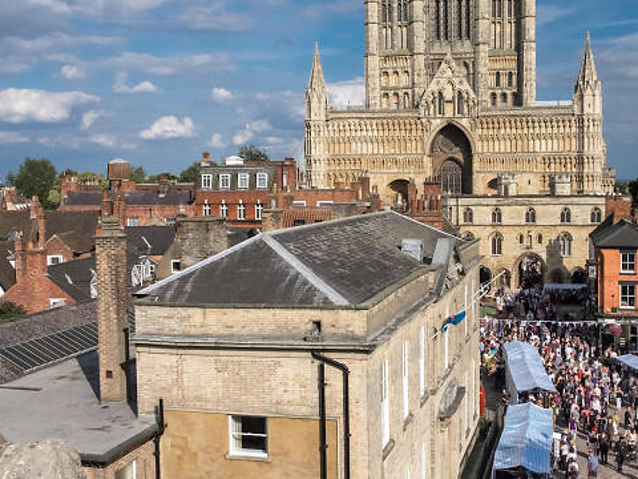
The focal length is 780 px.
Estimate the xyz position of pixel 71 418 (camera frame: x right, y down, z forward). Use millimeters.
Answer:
(-4742, 3420, 15184)

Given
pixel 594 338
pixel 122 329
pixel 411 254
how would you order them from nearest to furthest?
pixel 122 329 → pixel 411 254 → pixel 594 338

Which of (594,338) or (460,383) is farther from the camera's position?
(594,338)

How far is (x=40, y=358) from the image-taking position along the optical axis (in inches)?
881

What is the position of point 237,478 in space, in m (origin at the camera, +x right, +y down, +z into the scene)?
(-1.47, 4.31, 14.25)

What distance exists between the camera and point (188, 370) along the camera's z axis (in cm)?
1457

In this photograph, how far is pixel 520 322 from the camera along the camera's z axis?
4915cm

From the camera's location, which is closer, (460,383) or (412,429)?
(412,429)

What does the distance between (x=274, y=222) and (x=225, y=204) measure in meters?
34.0

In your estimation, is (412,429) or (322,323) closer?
(322,323)

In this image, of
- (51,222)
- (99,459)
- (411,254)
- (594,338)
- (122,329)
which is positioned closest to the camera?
(99,459)

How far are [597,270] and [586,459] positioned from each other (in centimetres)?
2131

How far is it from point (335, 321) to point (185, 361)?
295cm

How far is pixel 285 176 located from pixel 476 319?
33002mm

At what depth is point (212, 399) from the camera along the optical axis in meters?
14.4

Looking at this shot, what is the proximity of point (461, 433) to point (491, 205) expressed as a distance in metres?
53.0

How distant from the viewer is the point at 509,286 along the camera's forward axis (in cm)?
7528

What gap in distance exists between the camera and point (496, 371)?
39707mm

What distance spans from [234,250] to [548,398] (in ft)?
66.1

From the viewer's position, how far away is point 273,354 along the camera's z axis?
552 inches

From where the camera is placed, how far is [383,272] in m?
18.8

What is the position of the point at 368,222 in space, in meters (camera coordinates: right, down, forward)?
(1.52, -0.51, 23.71)

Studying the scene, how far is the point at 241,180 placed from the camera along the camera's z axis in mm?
59749
